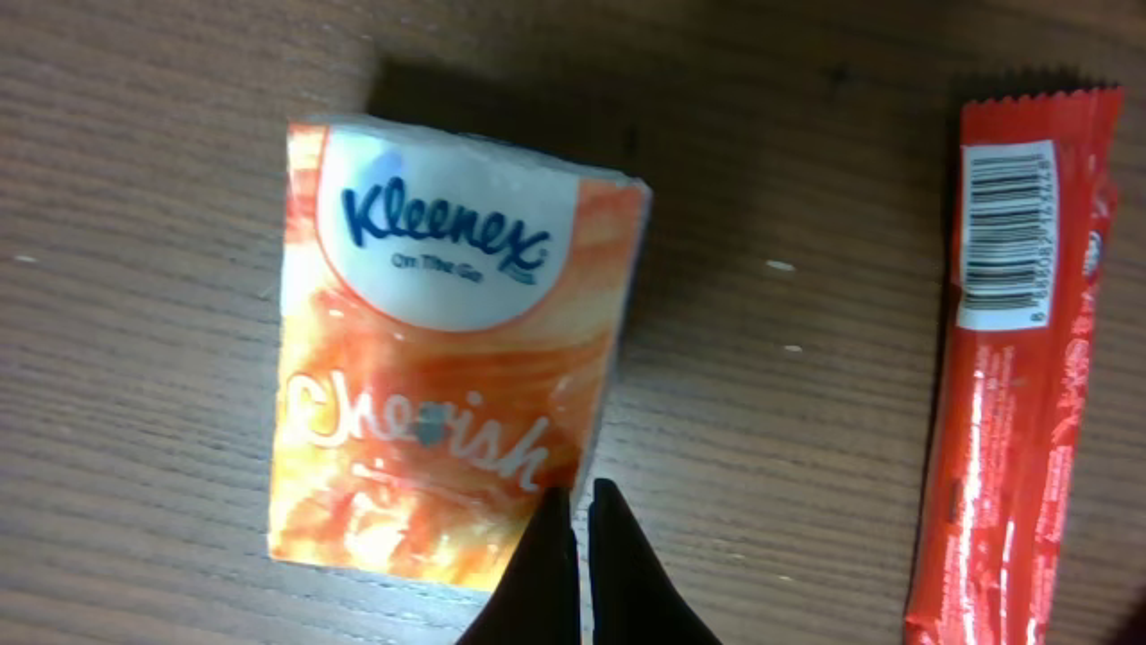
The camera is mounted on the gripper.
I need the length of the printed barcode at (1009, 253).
1.3 inches
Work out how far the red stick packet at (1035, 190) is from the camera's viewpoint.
3.9 inches
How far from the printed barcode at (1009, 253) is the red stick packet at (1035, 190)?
0.4 inches
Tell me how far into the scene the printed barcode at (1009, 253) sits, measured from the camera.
4.0 inches
